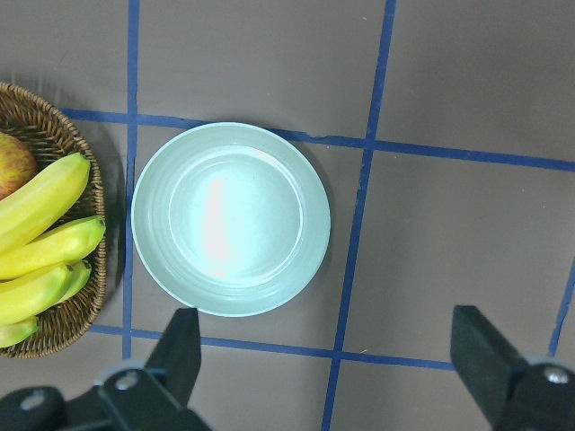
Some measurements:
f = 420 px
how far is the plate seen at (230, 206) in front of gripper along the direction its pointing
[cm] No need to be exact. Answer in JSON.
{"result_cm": 27}

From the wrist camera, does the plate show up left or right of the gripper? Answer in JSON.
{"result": "left"}

